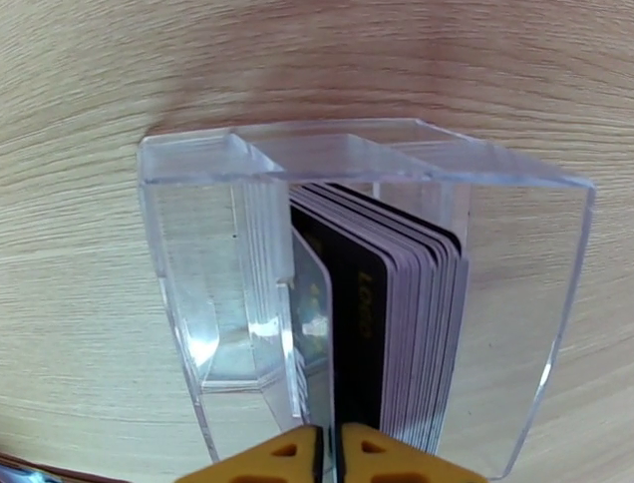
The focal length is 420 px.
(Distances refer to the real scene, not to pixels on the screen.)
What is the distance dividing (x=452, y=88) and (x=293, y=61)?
5.2cm

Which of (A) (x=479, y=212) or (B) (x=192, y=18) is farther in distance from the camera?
(A) (x=479, y=212)

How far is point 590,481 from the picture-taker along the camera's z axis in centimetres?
24.6

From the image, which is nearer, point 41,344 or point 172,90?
point 172,90

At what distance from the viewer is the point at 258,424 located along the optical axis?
18.1cm

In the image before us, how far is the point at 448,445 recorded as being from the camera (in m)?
0.197

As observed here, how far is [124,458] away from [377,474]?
191 mm

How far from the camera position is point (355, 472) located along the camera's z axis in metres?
0.069

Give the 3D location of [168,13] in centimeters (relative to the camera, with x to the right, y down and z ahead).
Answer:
(-4.7, -7.2, 11.2)

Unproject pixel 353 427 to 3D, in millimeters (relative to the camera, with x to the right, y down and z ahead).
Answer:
(8, 40, 85)

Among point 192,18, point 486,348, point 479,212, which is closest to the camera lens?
point 192,18

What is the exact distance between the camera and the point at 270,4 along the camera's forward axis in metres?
0.114

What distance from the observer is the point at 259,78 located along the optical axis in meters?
0.123

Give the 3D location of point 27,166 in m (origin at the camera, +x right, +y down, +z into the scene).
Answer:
(-0.111, -0.028, 0.128)

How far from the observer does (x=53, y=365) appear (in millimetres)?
165

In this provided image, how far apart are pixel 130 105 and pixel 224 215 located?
0.164 ft

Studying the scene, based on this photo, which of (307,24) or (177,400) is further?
(177,400)

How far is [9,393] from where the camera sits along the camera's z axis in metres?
0.175

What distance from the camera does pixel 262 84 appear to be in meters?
0.124

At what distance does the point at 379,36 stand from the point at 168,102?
70mm

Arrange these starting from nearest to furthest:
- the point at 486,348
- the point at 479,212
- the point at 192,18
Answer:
the point at 192,18 < the point at 479,212 < the point at 486,348

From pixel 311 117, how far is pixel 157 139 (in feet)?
0.169

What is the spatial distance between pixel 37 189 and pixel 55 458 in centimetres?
18.3
